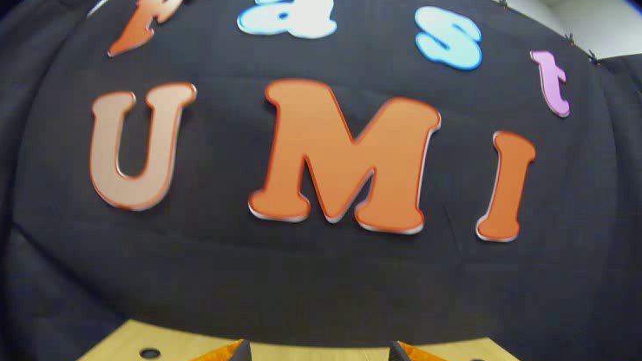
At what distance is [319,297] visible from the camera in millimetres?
471

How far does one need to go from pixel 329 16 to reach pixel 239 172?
1.175 feet

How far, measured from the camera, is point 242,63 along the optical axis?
41.7 cm

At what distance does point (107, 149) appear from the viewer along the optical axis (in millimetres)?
403

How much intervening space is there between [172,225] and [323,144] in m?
0.306

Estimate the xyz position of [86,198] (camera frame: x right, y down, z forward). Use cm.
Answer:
(-46.5, 1.2, 40.6)

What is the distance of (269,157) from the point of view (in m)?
0.437

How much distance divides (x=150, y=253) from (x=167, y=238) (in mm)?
56

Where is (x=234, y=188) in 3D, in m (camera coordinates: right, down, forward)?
(-0.141, 0.012, 0.439)

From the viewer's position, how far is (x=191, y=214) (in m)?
0.439

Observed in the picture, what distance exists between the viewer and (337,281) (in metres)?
0.474

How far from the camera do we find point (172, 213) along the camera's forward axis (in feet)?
1.427

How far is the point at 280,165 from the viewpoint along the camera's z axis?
43.5 centimetres

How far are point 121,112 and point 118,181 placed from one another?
0.475 feet

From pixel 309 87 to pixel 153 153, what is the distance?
0.933 ft

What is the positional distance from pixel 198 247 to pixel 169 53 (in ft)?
1.339

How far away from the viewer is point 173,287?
0.440m

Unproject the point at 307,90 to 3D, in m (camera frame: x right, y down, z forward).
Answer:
(-0.022, -0.167, 0.431)
